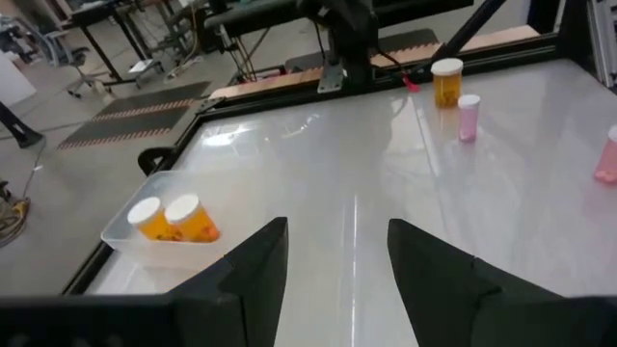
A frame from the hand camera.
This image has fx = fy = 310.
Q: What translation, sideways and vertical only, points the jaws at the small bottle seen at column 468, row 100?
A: 201 mm right, 8 mm up
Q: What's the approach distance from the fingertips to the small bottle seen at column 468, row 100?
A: Roughly 335 mm
